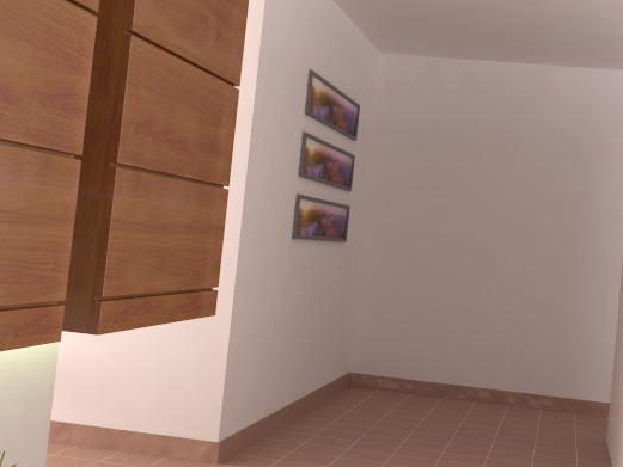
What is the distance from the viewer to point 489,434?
6372mm

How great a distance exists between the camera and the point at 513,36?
6737 mm

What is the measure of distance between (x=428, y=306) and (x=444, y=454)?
2.24 m

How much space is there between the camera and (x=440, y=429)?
6396mm

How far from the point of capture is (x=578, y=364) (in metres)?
7.53

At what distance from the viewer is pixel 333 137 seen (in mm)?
6656

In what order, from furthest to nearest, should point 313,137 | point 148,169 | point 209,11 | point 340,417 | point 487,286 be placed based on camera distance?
point 487,286
point 340,417
point 313,137
point 209,11
point 148,169

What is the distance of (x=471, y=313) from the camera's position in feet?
25.3

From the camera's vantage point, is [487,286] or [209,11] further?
[487,286]

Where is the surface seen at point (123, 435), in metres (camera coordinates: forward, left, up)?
(5.11, 0.87, -0.94)

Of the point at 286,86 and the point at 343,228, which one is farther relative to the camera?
the point at 343,228

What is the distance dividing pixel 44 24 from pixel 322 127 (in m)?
4.10

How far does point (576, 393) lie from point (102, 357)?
149 inches

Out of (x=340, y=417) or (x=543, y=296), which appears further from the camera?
(x=543, y=296)

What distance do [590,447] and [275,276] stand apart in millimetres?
2174

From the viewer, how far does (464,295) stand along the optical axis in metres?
7.73

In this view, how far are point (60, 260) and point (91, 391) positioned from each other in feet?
9.17

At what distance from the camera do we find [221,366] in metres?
5.01

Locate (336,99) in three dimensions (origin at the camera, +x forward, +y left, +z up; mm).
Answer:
(6617, -158, 838)

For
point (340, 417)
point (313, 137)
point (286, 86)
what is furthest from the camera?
point (340, 417)

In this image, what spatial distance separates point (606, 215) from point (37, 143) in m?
5.84

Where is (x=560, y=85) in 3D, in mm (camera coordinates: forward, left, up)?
(7598, -1817, 1084)

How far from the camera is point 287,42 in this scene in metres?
5.45
